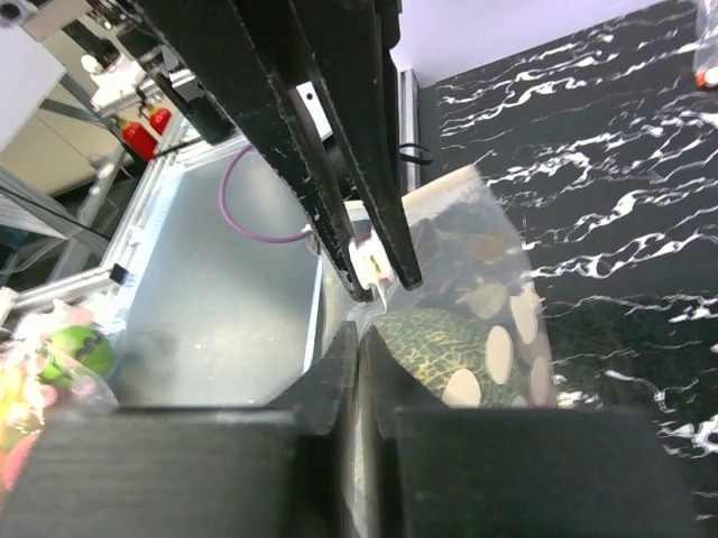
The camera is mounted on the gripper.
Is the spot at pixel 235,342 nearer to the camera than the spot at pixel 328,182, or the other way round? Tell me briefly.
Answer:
The spot at pixel 328,182, by the look of it.
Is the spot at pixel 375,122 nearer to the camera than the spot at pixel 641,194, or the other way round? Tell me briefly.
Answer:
The spot at pixel 375,122, by the look of it.
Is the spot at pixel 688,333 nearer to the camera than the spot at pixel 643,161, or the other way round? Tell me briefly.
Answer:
The spot at pixel 688,333, by the look of it.
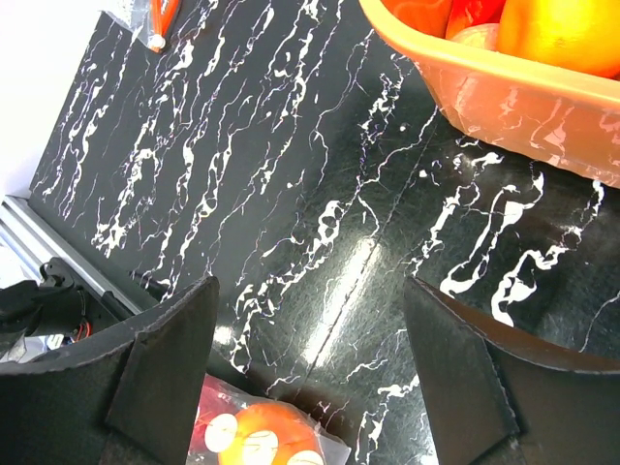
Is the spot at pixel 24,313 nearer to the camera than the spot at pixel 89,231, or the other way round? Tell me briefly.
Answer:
The spot at pixel 24,313, by the look of it.
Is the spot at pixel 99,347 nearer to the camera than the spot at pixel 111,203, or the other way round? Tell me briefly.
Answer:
The spot at pixel 99,347, by the look of it.
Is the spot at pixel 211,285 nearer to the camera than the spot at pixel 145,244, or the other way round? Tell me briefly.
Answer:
The spot at pixel 211,285, by the look of it.
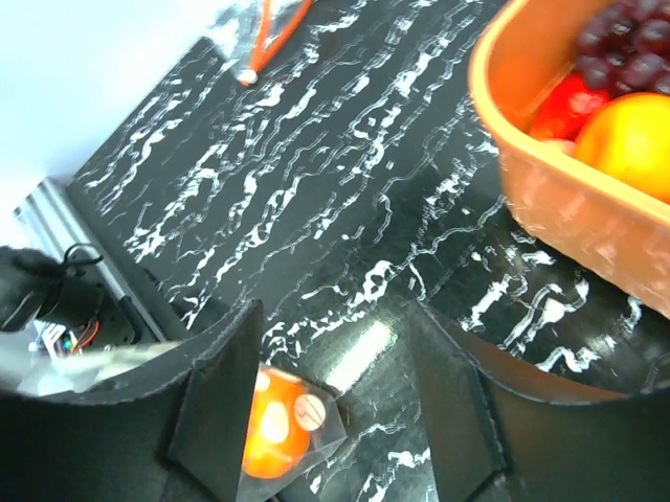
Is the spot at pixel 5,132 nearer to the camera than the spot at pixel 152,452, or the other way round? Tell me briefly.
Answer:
The spot at pixel 152,452, by the look of it.
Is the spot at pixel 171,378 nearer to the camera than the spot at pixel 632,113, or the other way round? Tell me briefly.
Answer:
The spot at pixel 171,378, by the look of it.
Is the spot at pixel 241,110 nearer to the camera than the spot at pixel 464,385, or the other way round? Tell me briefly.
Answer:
The spot at pixel 464,385, by the look of it.
